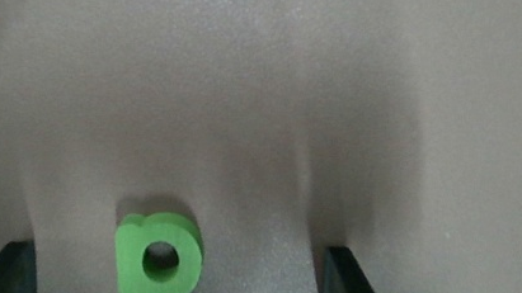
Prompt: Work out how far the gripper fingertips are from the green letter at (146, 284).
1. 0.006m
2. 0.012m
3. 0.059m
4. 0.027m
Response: 4

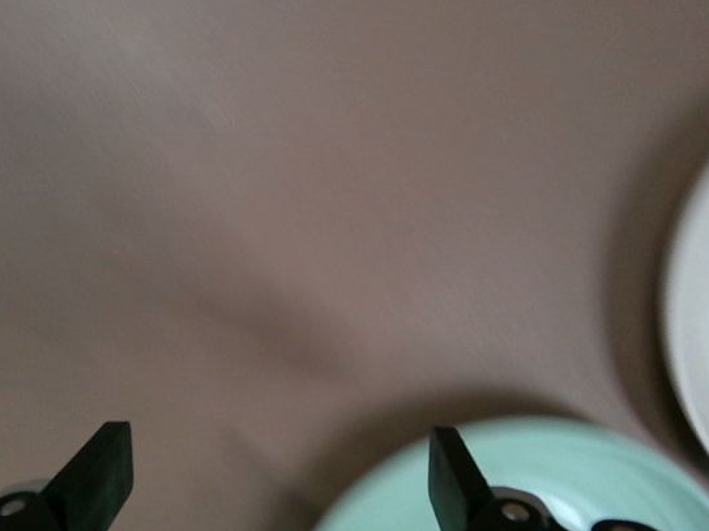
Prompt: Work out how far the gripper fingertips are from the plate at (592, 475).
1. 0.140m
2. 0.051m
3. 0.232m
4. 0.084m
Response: 1

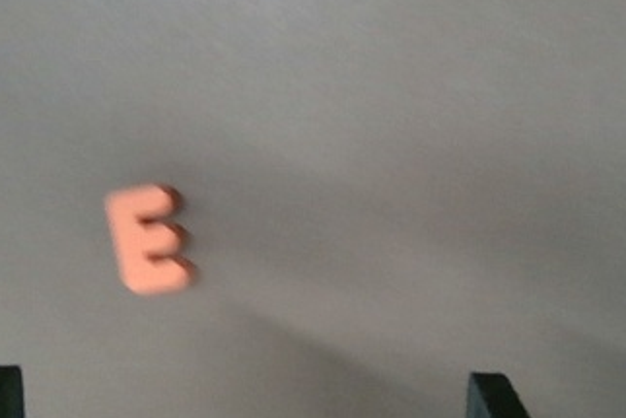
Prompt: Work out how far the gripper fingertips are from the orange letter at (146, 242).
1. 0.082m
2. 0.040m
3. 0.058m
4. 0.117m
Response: 1

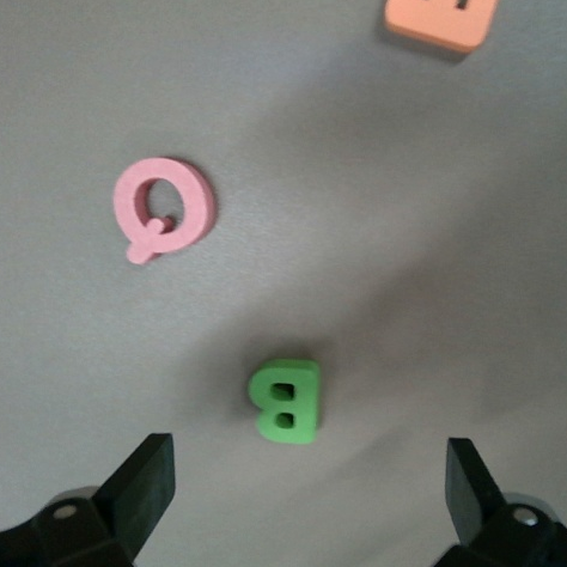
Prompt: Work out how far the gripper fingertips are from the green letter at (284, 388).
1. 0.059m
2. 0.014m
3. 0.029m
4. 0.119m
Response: 3

